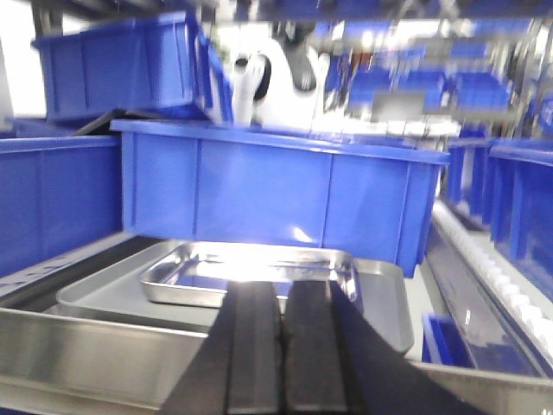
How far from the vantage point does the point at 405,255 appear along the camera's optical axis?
58.7 centimetres

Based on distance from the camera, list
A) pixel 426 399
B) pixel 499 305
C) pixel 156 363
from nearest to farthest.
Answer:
pixel 426 399
pixel 156 363
pixel 499 305

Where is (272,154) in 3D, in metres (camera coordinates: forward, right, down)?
(0.579, -0.004, -0.052)

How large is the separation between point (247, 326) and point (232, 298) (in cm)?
1.3

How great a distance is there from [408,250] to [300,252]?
15.0cm

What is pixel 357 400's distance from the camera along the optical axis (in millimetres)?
70

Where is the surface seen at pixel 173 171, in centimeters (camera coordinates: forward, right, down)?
(61.1, -14.6, -3.0)

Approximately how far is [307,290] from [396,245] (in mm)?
507

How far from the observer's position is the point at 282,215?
0.595 metres

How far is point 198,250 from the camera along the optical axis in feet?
1.913

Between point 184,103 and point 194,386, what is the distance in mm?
869

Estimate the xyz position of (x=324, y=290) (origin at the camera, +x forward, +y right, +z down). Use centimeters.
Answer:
(10.7, 1.2, 2.5)

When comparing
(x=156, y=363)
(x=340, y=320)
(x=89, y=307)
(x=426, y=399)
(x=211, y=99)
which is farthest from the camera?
(x=211, y=99)

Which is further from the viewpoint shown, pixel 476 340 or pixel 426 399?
pixel 476 340

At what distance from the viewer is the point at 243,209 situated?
603mm

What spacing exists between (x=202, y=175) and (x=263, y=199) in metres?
0.093

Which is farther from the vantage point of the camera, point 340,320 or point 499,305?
point 499,305

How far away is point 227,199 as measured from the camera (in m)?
0.604

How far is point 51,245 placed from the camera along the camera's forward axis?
0.546 meters

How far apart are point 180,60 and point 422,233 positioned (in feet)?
1.952

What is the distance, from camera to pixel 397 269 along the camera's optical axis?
0.563 metres

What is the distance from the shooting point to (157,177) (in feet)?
2.029
